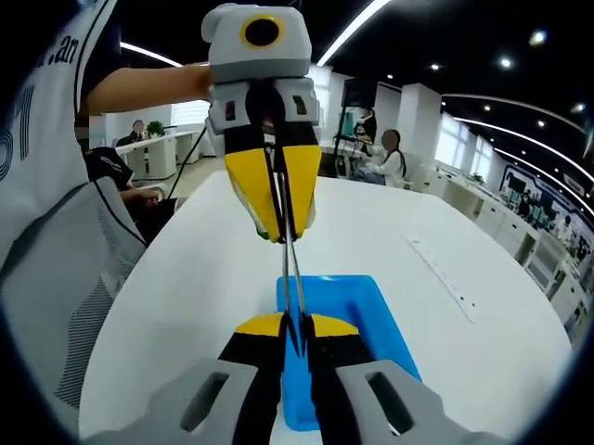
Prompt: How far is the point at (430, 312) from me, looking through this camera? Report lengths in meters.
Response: 0.242 m.

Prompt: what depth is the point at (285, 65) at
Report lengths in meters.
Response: 0.111 m.

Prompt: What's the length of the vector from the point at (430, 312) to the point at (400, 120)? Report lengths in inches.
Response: 182.0 in.

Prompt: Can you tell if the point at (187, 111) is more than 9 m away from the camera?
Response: No.

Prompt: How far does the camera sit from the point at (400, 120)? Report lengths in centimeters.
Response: 350.8 cm.

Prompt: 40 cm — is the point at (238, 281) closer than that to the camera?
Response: Yes.

